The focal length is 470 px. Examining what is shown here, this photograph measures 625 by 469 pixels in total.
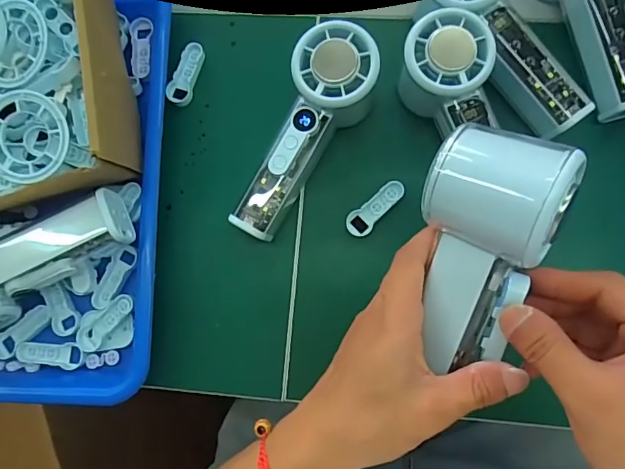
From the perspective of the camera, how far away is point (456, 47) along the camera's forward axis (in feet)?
0.977

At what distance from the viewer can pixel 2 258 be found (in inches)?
12.66

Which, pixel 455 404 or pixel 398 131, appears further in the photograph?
pixel 398 131

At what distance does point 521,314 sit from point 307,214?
17.2 cm

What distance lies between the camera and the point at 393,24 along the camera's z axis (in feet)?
1.182

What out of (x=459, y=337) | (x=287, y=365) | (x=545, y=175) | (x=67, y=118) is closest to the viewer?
(x=545, y=175)

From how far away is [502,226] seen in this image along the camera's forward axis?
210mm

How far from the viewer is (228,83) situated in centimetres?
37.5

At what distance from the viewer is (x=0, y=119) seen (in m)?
0.296

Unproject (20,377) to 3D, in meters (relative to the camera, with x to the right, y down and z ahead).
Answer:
(-0.213, 0.104, 0.341)

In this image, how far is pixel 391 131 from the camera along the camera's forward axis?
0.355 meters

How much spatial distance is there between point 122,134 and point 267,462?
9.15 inches

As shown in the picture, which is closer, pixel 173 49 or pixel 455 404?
pixel 455 404

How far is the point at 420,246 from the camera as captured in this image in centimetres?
24.9

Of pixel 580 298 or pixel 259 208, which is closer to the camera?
pixel 580 298

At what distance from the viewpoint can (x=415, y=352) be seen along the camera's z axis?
231 mm

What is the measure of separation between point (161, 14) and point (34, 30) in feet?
0.298

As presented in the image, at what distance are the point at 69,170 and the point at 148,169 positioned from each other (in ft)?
0.173

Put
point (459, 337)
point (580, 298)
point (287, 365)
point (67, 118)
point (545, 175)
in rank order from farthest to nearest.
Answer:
point (287, 365) > point (67, 118) > point (459, 337) > point (580, 298) > point (545, 175)

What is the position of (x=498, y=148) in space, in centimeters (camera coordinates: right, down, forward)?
(8.6, -4.0, 21.7)

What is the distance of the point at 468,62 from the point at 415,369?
0.640ft

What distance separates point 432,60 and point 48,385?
0.344 m

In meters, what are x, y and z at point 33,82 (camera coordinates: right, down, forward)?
(-0.180, -0.098, 0.302)
